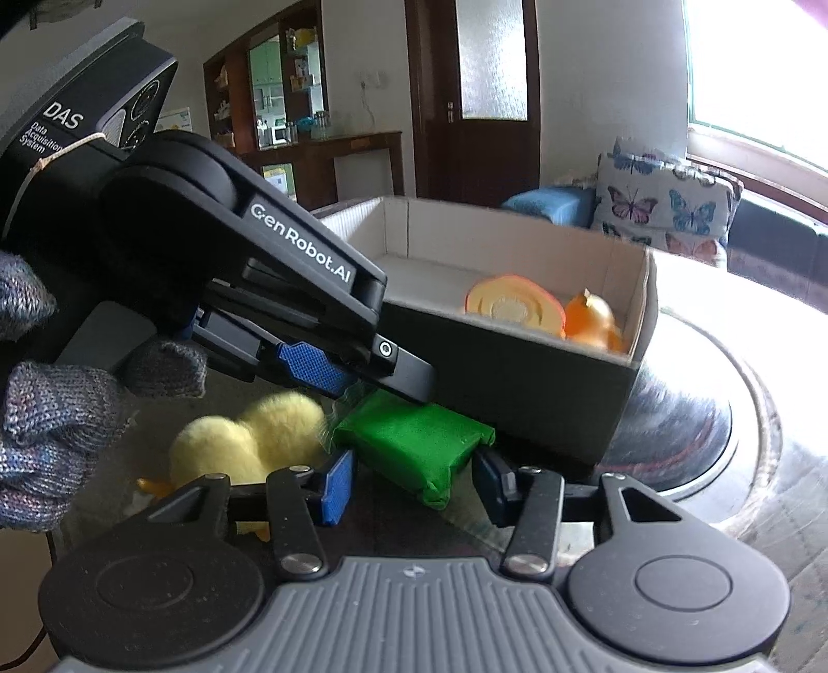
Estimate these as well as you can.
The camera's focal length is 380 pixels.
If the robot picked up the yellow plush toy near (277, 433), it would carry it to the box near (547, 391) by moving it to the right in the frame.
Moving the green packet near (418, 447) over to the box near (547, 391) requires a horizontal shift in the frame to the right.
